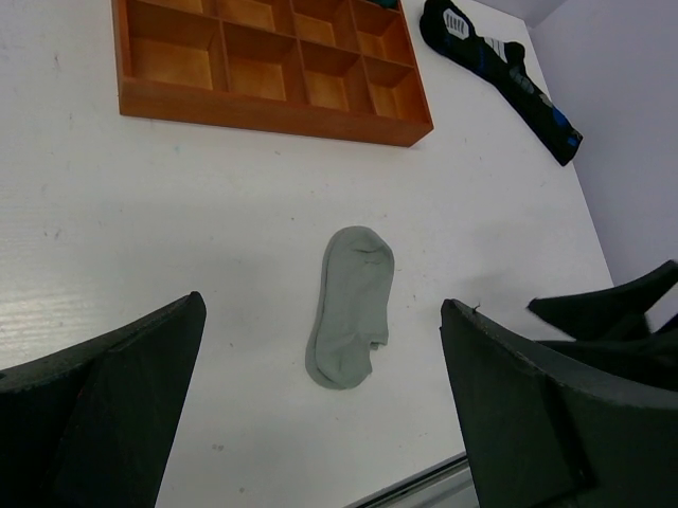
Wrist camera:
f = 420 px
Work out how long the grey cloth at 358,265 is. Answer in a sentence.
I make the grey cloth at 358,265 about 7 inches.
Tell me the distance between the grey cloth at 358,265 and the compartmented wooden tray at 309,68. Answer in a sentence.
They're about 10 inches apart.
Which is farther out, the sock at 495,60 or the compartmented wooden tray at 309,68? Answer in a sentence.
The sock is the farther one.
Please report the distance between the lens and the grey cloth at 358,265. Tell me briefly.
Somewhere near 18 inches.
